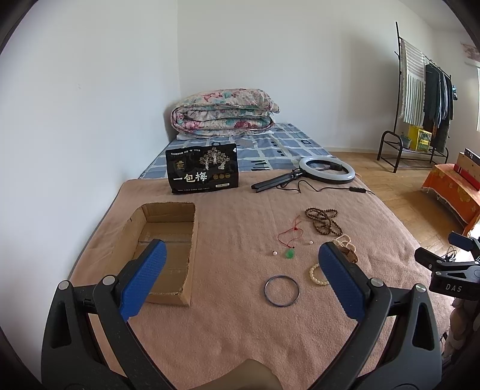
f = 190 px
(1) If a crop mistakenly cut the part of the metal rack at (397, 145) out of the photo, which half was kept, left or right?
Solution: Left.
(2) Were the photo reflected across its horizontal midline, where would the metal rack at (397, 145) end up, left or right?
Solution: Right.
